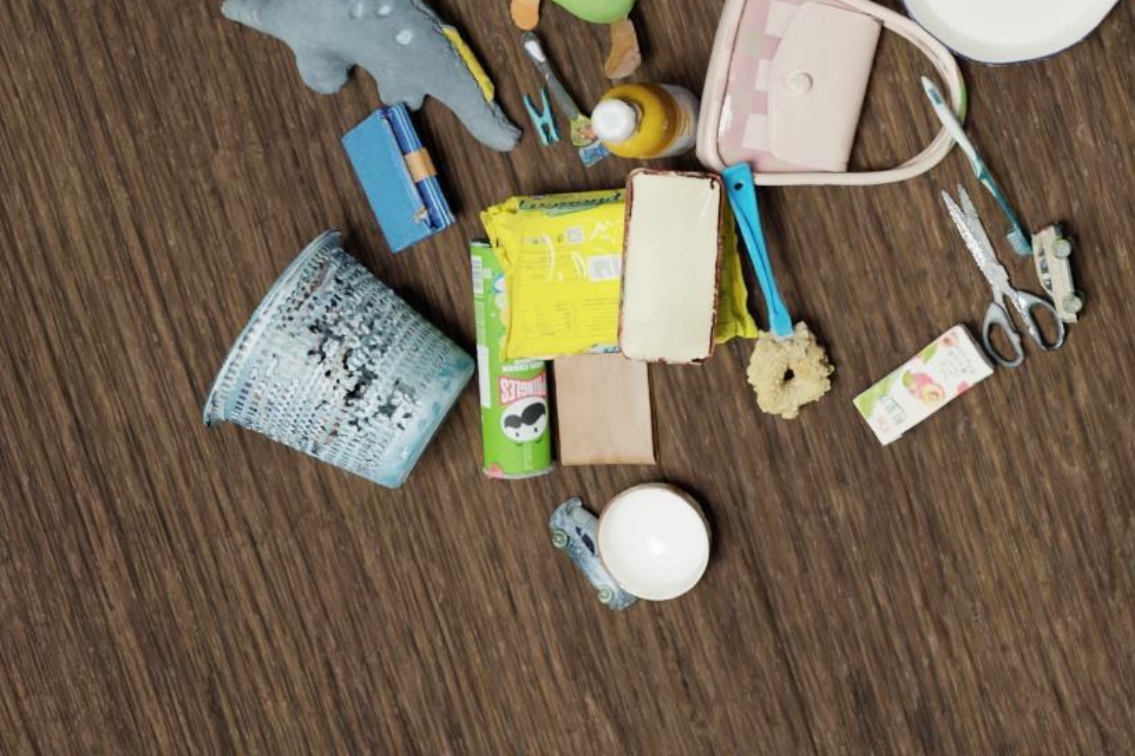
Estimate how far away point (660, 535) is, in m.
1.22
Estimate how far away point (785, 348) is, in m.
1.14
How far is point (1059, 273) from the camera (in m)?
1.11
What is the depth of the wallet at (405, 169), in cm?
127.6
